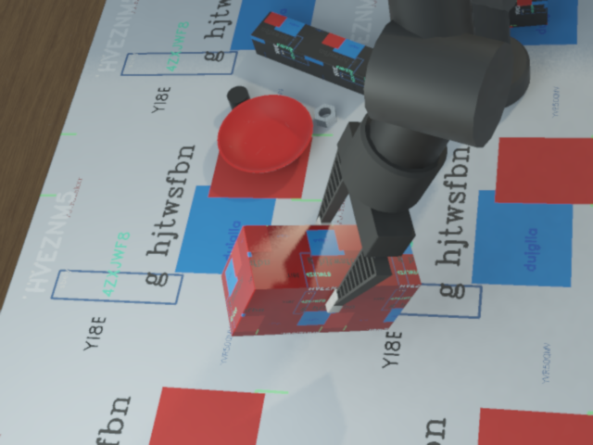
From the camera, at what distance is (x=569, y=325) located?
3.693 feet

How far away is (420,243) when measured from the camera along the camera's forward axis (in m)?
1.217

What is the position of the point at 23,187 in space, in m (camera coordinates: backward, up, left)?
(-2.348, 0.076, 0.598)

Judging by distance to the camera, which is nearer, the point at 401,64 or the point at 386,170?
the point at 401,64

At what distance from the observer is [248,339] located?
1.193 metres

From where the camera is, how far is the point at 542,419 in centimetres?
107.6

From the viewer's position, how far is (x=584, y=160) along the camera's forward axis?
123.5 cm

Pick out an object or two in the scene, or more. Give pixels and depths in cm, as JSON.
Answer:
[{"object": "cap", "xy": [237, 95], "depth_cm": 136.3}, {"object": "nut", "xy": [323, 111], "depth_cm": 134.4}]

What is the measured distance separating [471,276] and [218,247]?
0.300 metres

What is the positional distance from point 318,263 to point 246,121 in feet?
1.324

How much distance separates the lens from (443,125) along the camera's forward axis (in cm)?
77.3

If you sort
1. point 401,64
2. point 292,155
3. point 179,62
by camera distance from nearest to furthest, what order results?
point 401,64
point 292,155
point 179,62

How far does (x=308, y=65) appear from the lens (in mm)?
1374

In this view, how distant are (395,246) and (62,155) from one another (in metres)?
0.652

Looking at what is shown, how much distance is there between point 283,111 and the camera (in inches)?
53.15

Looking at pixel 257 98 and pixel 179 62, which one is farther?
pixel 179 62

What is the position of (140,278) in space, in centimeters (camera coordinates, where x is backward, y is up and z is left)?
(-126.7, -6.6, 18.5)

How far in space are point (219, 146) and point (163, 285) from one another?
7.44 inches
